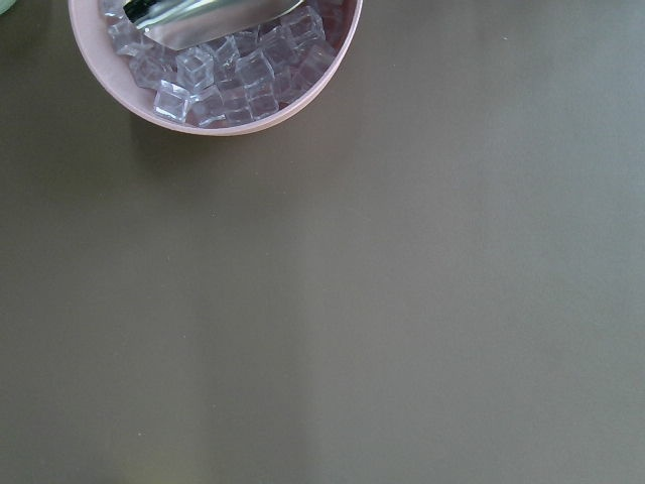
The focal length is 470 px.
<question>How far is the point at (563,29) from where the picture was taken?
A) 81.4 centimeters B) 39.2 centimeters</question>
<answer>B</answer>
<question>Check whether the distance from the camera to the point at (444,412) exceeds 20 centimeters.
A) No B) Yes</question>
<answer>B</answer>
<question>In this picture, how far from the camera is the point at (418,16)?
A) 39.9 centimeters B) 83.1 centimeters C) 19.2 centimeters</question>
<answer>A</answer>
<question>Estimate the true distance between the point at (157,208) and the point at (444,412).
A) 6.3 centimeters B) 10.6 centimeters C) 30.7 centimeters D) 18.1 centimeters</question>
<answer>C</answer>
